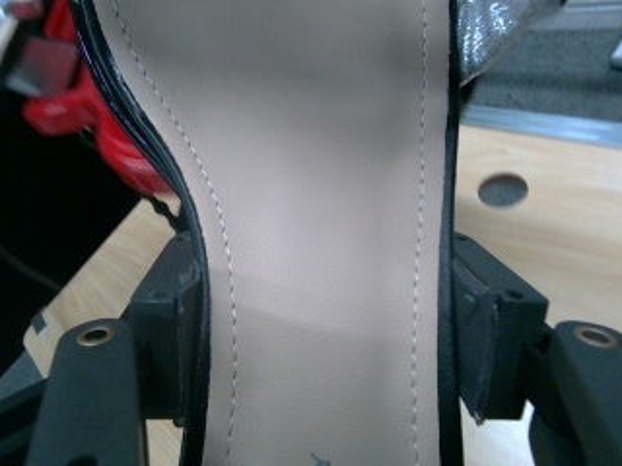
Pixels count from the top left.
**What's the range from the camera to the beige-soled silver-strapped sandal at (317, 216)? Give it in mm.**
approx. 81 mm

